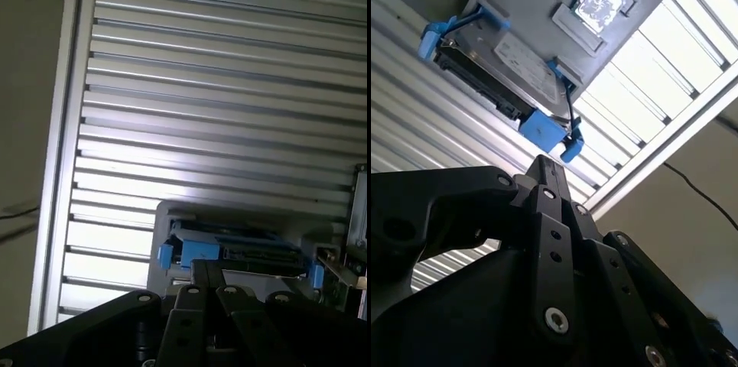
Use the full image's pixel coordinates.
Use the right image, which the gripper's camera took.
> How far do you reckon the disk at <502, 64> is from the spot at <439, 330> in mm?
Roughly 179 millimetres in a straight line.
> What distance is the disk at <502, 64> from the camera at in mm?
That's 199 millimetres.
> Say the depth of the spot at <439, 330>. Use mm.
56 millimetres from the camera.
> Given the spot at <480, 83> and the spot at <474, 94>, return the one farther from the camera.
Probably the spot at <474, 94>.
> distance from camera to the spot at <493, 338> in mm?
That's 61 millimetres.
